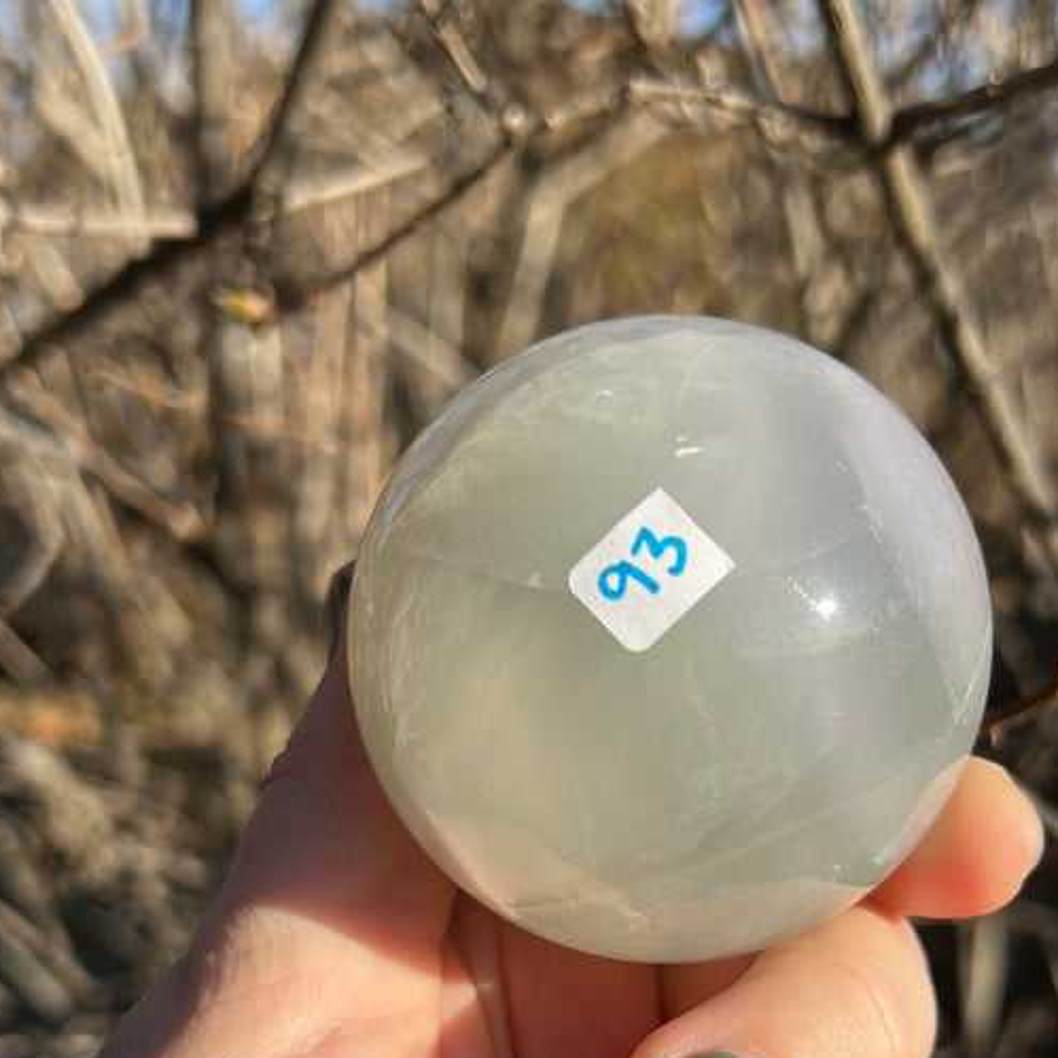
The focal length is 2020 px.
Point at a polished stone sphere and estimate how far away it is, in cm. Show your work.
Pixel: (666, 637)
Edges: (514, 917), (825, 357)
Size in the image = sqrt((825 - 514)^2 + (917 - 357)^2) = 641 px
Real size: about 6.3 cm
Depth = focal length * real size / size in the image = 2020 * 6.3 / 641 = 19.9 cm
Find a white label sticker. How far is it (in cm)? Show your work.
Pixel: (647, 571)
Edges: (596, 618), (698, 526)
Size in the image = sqrt((698 - 596)^2 + (618 - 526)^2) = 137 px
Real size: about 1.3 cm
Depth = focal length * real size / size in the image = 2020 * 1.3 / 137 = 19.2 cm
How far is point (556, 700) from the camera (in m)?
0.194
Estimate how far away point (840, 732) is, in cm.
19.7
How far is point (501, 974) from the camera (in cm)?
25.1
